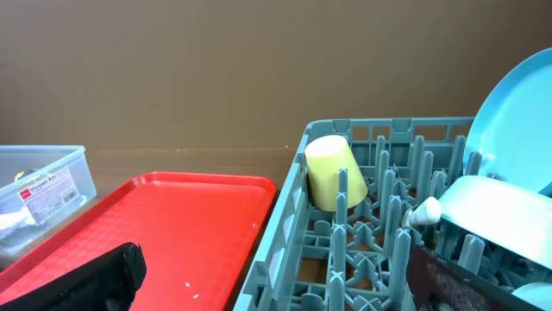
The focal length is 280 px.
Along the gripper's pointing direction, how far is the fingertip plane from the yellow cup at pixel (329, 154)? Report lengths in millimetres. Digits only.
246

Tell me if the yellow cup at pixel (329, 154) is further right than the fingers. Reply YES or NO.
YES.

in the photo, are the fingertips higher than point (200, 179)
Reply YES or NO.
NO.

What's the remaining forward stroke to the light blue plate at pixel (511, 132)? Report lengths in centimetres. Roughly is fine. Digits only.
26

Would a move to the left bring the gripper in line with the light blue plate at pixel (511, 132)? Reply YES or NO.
NO.

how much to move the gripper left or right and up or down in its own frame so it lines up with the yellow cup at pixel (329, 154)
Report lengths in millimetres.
right by 67, down by 73

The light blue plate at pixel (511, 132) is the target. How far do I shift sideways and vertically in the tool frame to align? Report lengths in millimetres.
right by 302, down by 51

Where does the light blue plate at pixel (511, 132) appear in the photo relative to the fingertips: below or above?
Above.

